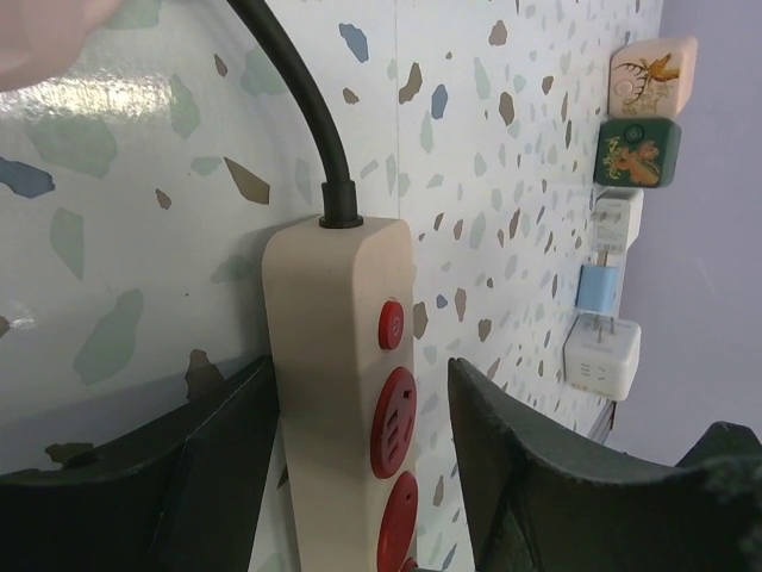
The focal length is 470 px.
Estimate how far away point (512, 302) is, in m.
0.314
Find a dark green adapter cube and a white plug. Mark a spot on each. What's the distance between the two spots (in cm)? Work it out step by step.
Dark green adapter cube: pixel (636, 148), depth ≈ 38.9 cm
White plug: pixel (601, 350), depth ≈ 41.9 cm
Offset across the image ≈ 17.6 cm
Depth offset = 41.9 - 38.9 = 3.0 cm
Total distance = sqrt(offset across the image^2 + depth offset^2) = sqrt(17.6^2 + 3.0^2) = 17.9 cm
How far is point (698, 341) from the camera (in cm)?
62.6
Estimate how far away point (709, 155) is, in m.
0.558
